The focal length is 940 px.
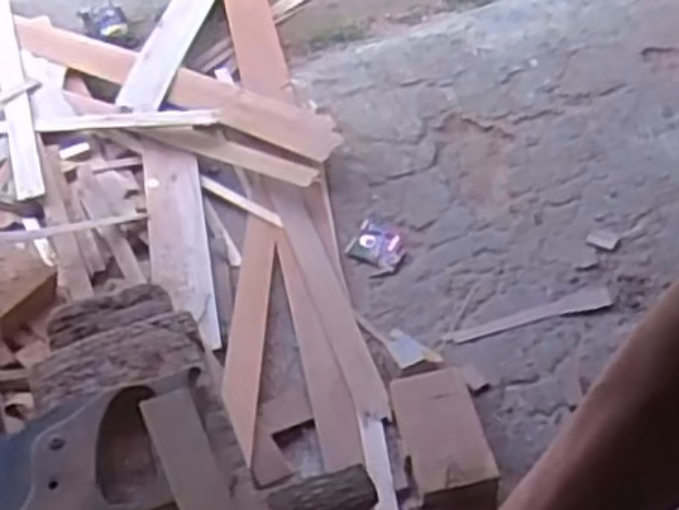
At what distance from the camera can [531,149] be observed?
6.401ft

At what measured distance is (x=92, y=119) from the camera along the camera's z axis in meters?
1.984

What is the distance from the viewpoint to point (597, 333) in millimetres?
1631

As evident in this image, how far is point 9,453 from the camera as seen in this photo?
2.262 feet

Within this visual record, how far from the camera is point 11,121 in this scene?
2.009 meters

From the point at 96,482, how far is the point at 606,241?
1.287m

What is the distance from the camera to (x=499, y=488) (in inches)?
54.80

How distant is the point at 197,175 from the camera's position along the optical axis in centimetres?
189.6

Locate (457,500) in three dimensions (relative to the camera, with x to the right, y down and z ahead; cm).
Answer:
(17.4, 36.2, 138.7)

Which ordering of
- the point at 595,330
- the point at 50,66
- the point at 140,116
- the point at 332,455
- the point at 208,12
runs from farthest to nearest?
the point at 208,12, the point at 50,66, the point at 140,116, the point at 595,330, the point at 332,455

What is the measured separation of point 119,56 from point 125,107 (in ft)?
0.842

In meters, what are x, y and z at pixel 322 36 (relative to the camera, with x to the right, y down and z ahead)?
(-0.044, -0.559, 2.422)

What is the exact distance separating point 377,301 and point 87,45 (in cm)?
101.6

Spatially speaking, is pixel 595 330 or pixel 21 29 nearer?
pixel 595 330

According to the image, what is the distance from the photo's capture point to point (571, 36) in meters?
2.147

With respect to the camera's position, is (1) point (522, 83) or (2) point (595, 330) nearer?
(2) point (595, 330)

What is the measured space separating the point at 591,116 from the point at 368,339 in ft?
2.395

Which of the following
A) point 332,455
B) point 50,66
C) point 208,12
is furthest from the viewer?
point 208,12

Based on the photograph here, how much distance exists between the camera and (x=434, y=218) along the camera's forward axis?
182.4 centimetres

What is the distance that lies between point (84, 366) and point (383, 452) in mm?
785

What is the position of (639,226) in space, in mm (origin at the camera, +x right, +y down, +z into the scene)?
(573, -55, 1773)

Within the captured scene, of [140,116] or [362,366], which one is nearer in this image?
[362,366]

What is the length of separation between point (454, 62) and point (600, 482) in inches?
70.24
